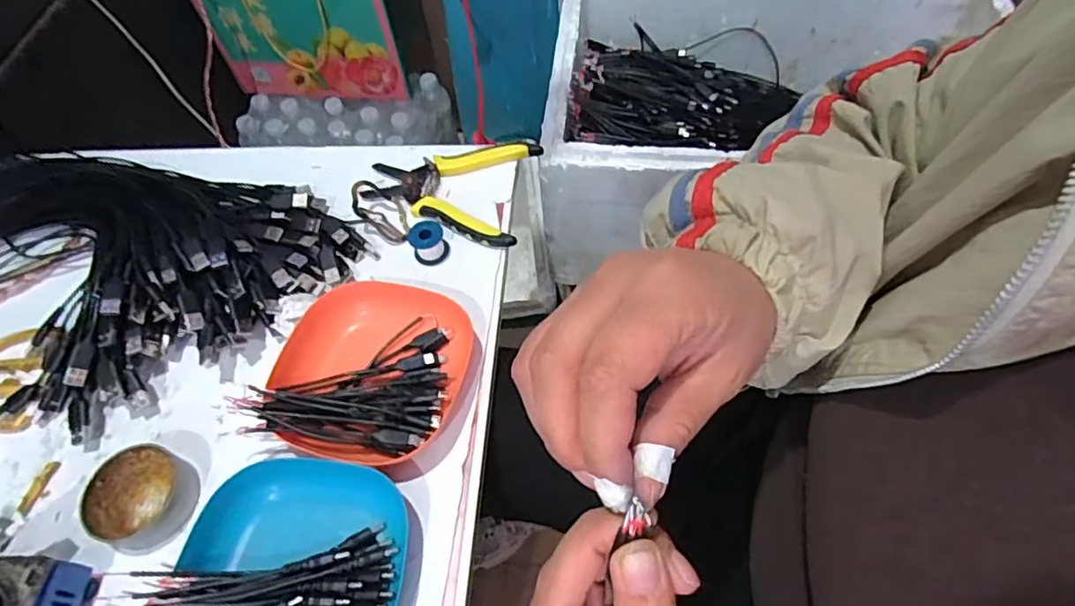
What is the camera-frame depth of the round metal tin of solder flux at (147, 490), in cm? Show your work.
Opposite edges: (81, 496), (198, 496)
Physical size across the line of sight ≈ 8.1 cm
Size in the image = 198 - 81 = 117 px
Focal length ≈ 590 px
Depth = focal length * physical size / size in the image = 590 * 8.1 / 117 = 40.8 cm
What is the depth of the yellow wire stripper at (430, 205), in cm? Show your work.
Opposite edges: (354, 194), (517, 240)
Physical size across the line of sight ≈ 15.6 cm
Size in the image = sqrt((517 - 354)^2 + (240 - 194)^2) = 169 px
Depth = focal length * physical size / size in the image = 590 * 15.6 / 169 = 54.5 cm
